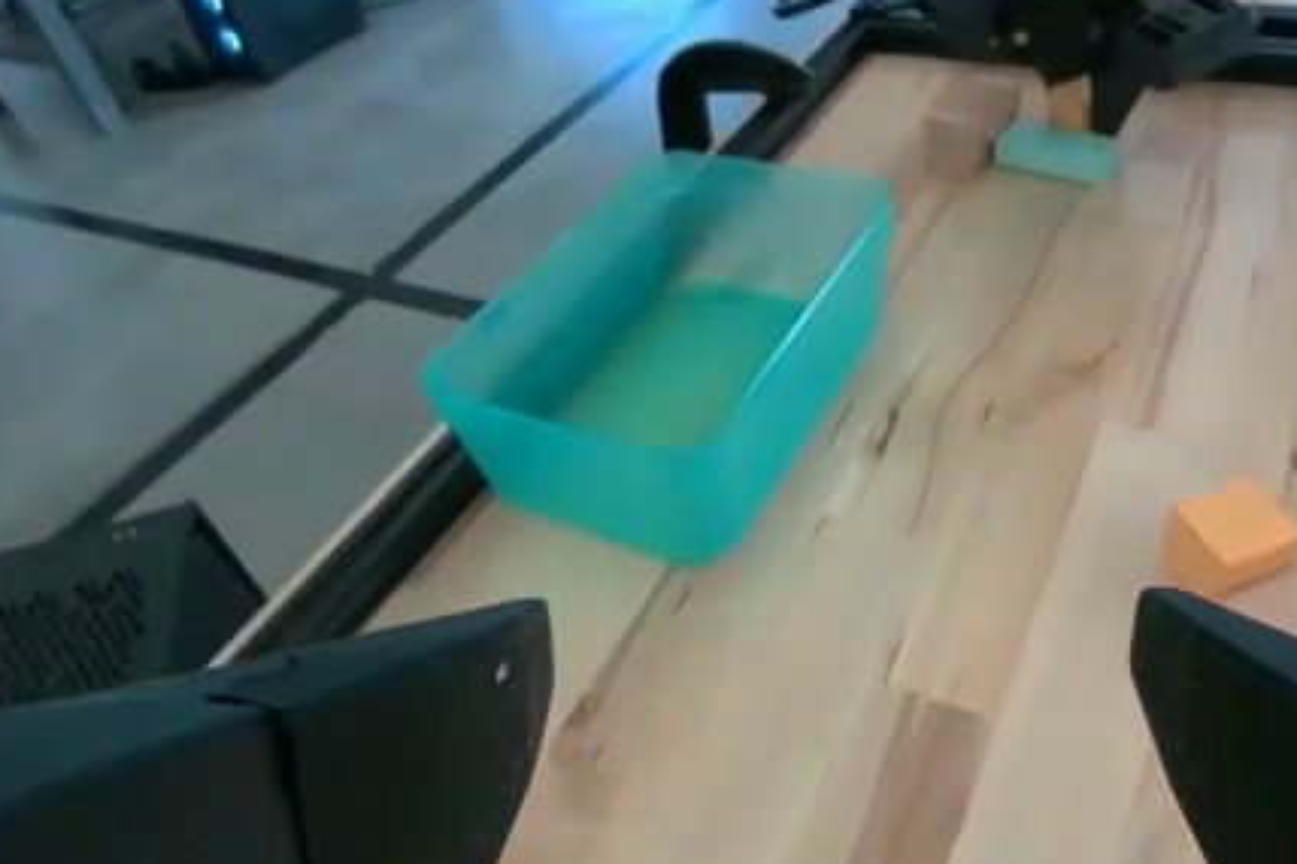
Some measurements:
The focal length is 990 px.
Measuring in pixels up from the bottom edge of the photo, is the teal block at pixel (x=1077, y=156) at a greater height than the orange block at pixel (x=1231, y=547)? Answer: yes
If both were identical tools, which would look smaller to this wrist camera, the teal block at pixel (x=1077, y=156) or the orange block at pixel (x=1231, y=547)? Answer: the teal block
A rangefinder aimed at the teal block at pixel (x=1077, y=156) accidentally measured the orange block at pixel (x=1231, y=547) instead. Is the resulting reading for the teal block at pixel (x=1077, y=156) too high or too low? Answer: too low
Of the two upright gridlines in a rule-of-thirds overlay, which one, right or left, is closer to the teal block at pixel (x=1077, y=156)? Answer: right
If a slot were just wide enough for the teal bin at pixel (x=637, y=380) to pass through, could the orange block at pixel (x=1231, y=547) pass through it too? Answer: yes
